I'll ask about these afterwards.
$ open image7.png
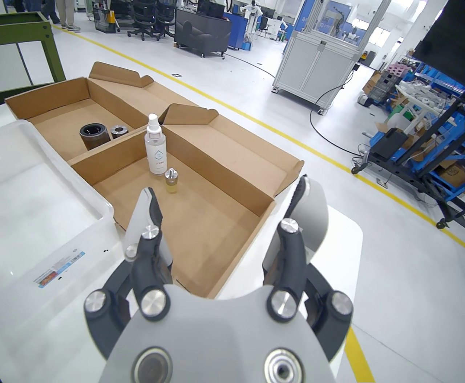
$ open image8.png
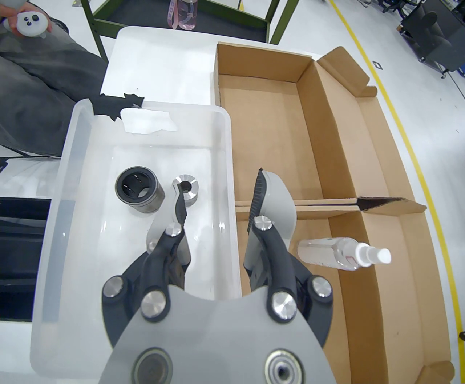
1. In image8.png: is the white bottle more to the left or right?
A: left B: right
B
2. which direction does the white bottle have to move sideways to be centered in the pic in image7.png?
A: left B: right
B
